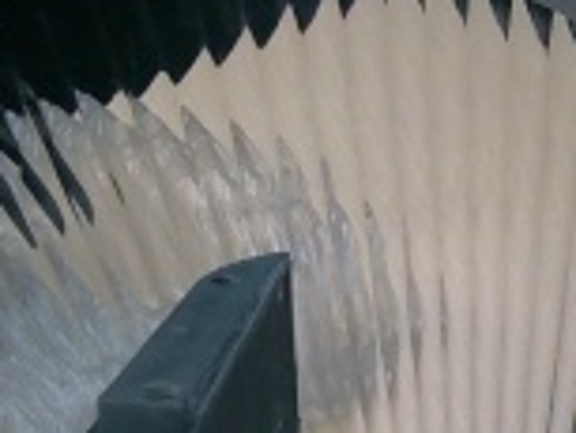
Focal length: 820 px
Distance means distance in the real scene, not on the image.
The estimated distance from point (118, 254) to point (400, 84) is 9.0 cm.
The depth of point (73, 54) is 22.0 cm.
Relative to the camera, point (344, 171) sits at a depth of 22.3 cm.
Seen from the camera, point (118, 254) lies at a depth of 23.4 cm.
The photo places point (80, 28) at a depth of 21.9 cm.
